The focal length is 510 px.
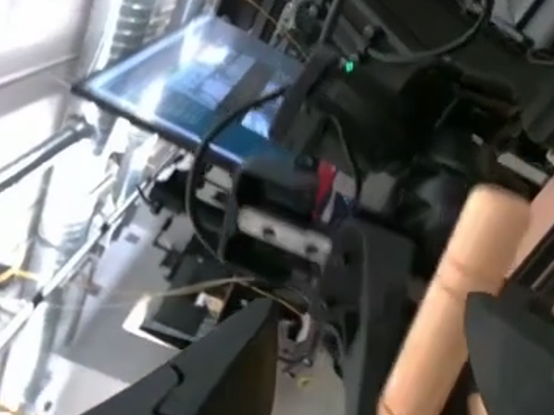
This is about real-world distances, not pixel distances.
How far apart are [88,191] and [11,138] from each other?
0.886 m

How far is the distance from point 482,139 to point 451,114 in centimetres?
2.6

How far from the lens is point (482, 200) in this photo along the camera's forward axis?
12.2 centimetres

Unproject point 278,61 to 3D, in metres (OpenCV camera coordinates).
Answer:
(0.007, -0.372, 1.310)

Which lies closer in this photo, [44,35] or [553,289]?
[553,289]

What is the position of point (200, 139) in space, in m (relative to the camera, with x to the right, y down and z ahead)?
(-0.124, -0.112, 0.857)

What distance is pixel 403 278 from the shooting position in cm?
18.8

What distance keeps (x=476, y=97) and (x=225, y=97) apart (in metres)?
0.768

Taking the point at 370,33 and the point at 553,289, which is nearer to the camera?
the point at 370,33

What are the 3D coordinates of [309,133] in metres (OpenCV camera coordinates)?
(0.019, -0.041, 0.281)

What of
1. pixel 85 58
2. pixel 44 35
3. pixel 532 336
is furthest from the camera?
pixel 85 58

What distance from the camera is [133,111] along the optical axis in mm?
839

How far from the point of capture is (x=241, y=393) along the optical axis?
76mm

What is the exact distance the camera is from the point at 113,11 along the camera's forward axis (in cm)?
447.1

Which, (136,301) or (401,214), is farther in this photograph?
(136,301)

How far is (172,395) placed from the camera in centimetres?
6.6

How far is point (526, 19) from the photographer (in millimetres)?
811

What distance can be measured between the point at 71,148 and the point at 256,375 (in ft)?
16.037

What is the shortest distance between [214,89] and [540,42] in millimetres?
597

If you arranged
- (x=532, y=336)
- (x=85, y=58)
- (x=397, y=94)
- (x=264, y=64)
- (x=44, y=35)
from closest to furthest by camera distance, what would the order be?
1. (x=532, y=336)
2. (x=397, y=94)
3. (x=264, y=64)
4. (x=44, y=35)
5. (x=85, y=58)

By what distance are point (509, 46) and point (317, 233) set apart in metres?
0.348

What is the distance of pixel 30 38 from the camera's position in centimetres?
396.7

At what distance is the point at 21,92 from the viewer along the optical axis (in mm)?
4037
